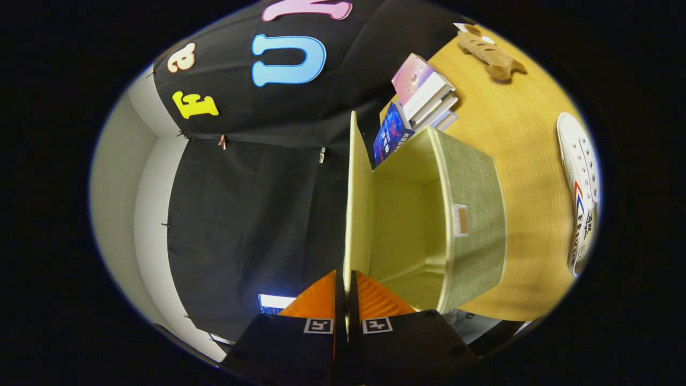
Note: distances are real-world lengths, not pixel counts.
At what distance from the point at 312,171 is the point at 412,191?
0.782m

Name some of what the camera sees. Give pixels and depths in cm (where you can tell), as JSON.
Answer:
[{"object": "blue book", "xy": [390, 134], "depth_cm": 53.8}, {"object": "wooden table", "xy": [528, 161]}, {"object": "black cloth wall", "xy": [257, 203], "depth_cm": 95.1}, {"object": "green fabric storage box", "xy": [474, 214], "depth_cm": 18.4}, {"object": "white sneaker", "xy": [581, 187]}, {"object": "brown plush toy", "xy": [490, 53]}]

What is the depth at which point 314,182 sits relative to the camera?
3.458ft

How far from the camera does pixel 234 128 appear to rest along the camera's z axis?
871 millimetres

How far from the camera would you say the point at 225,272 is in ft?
2.624

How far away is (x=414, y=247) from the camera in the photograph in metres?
0.369

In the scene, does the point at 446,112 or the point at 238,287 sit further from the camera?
the point at 238,287

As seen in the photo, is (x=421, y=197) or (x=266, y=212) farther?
(x=266, y=212)

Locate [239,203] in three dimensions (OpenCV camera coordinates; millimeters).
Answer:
(-651, 28, 924)

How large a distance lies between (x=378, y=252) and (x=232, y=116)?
108.1 cm

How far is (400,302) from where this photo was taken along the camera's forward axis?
0.269ft

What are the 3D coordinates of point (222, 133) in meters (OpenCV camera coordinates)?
(-0.843, -0.518, 0.885)

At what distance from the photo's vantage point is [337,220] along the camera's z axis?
1.037 m

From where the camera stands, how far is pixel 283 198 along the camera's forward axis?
996mm

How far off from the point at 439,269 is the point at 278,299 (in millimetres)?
822

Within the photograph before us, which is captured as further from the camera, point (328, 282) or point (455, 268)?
point (455, 268)

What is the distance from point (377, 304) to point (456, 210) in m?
0.151

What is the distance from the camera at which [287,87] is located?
0.606m
